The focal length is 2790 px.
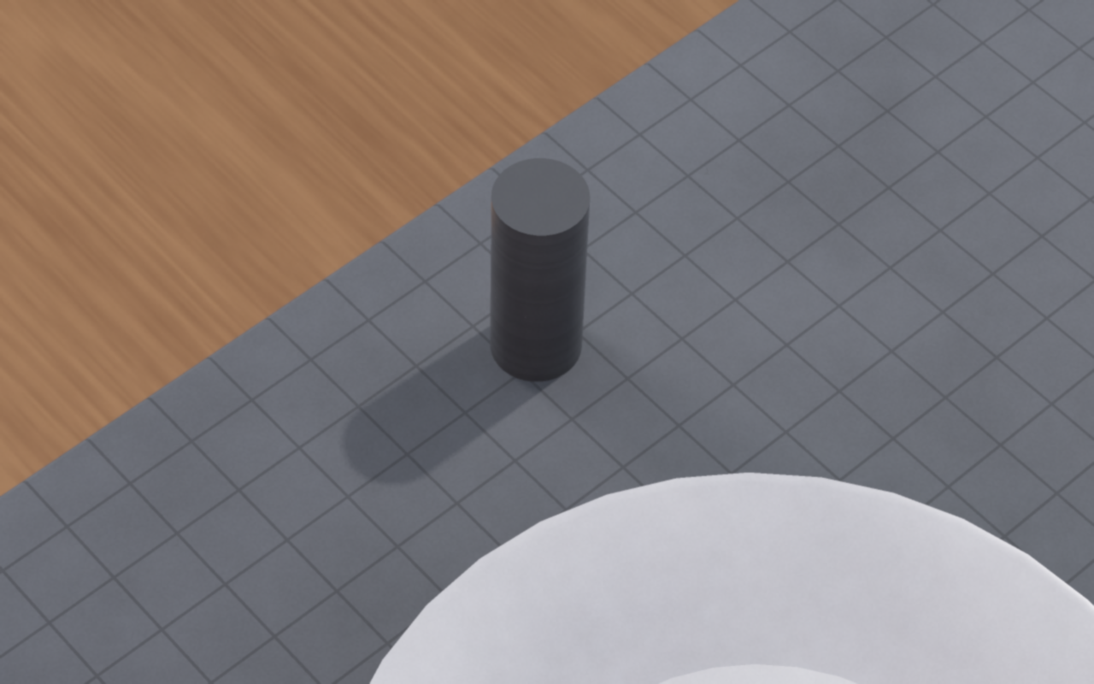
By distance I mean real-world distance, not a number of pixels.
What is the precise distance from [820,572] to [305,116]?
940 mm

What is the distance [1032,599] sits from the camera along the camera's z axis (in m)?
0.675

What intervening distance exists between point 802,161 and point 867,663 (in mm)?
162

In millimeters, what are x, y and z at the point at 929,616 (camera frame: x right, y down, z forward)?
(93, 67, 679)

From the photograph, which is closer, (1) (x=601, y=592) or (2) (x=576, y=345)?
(1) (x=601, y=592)

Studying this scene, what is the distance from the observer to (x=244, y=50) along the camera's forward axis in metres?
1.611

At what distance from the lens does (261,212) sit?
1543mm

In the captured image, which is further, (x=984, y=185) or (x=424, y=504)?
(x=984, y=185)

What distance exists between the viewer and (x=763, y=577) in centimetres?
68.5

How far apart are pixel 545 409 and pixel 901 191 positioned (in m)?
0.123

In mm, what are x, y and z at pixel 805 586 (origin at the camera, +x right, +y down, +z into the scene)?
(63, 60, 684)

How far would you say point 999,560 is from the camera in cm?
67.9

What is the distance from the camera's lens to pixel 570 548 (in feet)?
2.233

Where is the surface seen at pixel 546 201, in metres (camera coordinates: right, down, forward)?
(0.000, -0.035, 0.687)

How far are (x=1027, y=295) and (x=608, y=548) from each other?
14.8 cm

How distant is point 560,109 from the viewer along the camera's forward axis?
159.1cm

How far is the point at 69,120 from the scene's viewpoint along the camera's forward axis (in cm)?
157.8

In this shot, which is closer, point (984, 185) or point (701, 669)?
point (701, 669)

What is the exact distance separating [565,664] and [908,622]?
84 mm

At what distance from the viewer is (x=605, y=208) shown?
76.6 cm

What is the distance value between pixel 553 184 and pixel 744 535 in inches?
3.88
